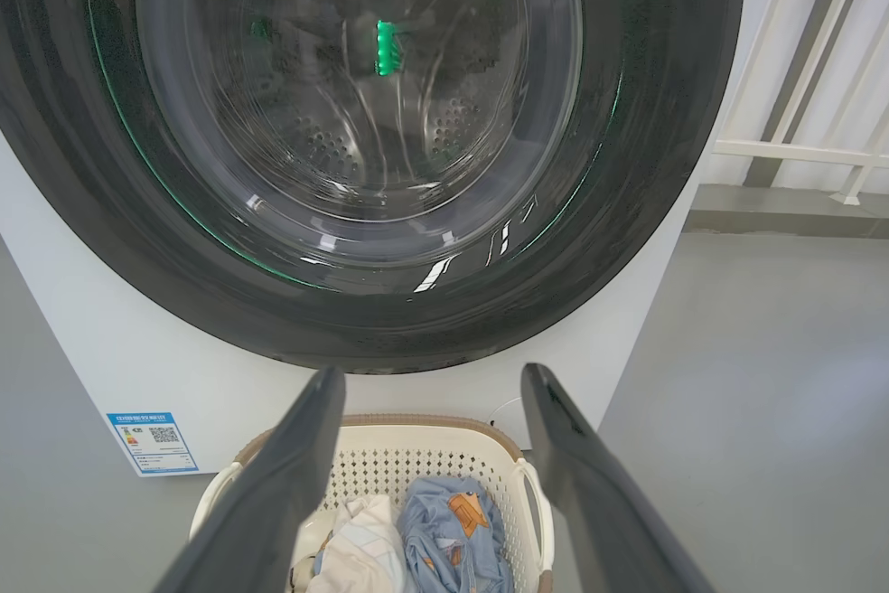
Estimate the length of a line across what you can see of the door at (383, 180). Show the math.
Real size ≈ 45.4 cm
Edge pixels: (32, 180), (687, 180)
Apparent size = 687 − 32 = 655 px
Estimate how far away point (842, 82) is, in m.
1.206
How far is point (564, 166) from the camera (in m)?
0.340
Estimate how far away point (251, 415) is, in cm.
47.6
